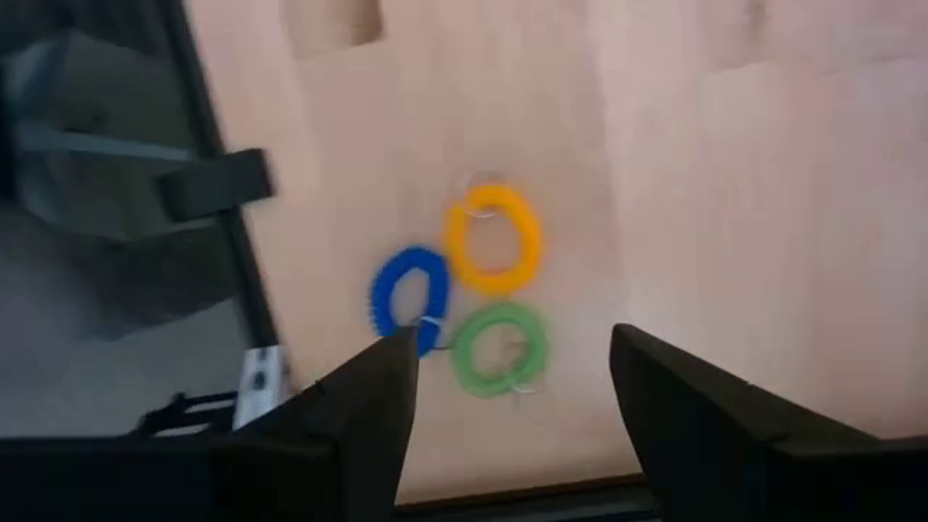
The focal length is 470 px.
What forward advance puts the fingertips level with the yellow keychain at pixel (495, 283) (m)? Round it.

Around 0.12 m forward.

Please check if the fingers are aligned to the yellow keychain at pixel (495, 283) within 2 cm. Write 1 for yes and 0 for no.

0

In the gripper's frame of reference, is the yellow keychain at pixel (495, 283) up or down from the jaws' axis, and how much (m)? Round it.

It's 0.04 m down in the gripper's frame.

